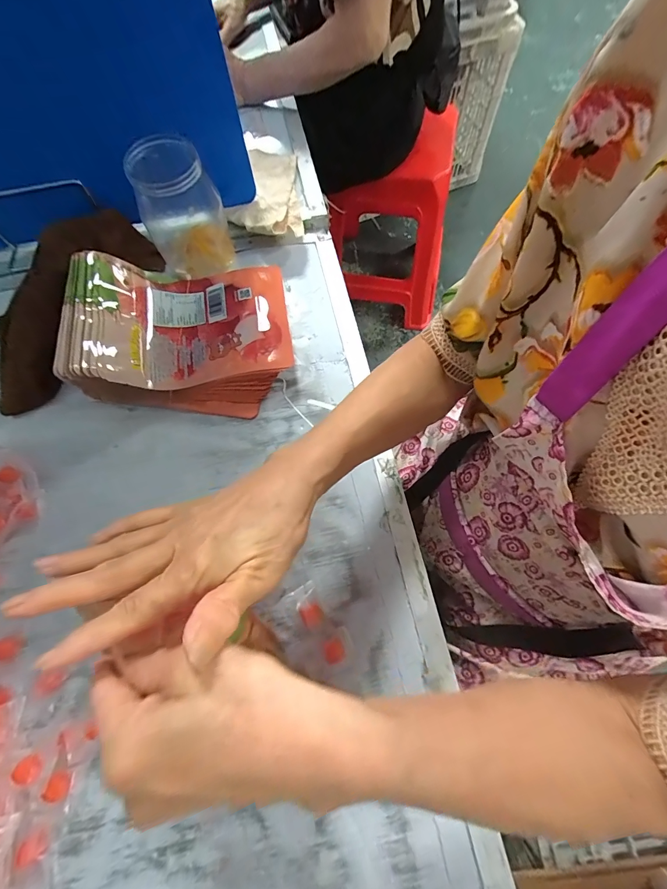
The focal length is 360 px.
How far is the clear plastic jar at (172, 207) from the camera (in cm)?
45.4
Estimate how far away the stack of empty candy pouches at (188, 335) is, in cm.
42.7
